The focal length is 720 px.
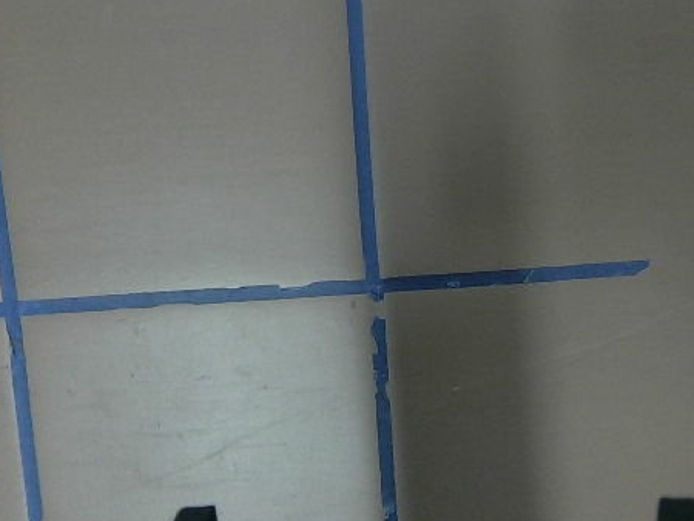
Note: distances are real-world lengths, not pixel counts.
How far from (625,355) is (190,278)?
0.301 m

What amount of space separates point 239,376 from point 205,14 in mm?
239

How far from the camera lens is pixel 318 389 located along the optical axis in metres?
0.490

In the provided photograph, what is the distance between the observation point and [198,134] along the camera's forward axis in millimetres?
472

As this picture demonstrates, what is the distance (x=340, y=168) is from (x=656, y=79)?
8.56 inches

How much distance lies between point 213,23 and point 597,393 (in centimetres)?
35.7

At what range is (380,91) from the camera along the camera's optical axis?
0.468m

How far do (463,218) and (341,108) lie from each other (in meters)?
0.108

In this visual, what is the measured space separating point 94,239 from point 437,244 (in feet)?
0.745

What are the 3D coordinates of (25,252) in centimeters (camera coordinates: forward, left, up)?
(48.2, 21.2, 0.6)

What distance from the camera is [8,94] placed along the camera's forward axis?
47.1 centimetres

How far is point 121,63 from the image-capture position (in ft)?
1.535

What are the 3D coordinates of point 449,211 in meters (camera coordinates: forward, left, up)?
(0.476, -0.069, 0.033)

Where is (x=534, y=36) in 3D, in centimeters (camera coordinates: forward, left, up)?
(46.3, -12.3, 14.7)

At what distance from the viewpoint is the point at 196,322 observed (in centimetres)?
48.6

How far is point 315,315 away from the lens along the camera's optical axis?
48.4 centimetres

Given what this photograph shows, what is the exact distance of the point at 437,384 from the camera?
0.488 meters

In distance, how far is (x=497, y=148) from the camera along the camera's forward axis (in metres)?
0.471
